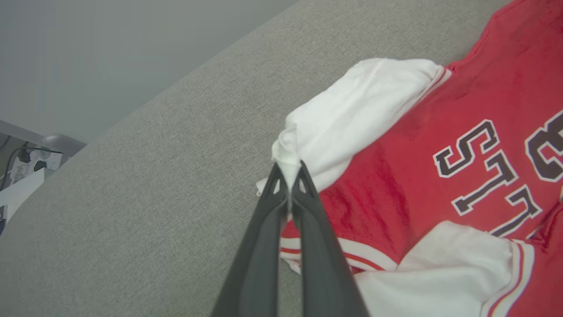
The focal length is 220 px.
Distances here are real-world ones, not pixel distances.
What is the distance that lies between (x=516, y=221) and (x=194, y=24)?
0.545m

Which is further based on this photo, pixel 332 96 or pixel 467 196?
pixel 467 196

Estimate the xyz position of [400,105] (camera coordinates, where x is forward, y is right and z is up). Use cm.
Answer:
(12.3, 6.9, 2.7)

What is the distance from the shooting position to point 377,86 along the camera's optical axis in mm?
125

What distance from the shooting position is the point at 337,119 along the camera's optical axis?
0.387ft

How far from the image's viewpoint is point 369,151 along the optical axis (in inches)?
7.52

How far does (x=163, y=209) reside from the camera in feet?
0.686

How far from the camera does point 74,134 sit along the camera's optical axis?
0.475 metres

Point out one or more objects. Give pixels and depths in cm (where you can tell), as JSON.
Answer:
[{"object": "power strip", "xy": [31, 160]}, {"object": "garment", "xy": [440, 145], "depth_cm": 18.5}]

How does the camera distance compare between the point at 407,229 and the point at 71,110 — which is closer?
the point at 407,229

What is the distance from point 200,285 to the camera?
0.180 m

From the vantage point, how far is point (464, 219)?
0.539ft

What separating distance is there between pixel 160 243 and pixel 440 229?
0.236 metres

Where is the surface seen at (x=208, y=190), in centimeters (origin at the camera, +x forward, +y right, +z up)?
(20.8, -7.1, -3.9)

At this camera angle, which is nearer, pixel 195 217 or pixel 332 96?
pixel 332 96

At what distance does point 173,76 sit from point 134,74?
0.256 feet

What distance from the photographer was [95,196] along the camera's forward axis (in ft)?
0.763

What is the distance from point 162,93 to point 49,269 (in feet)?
0.767
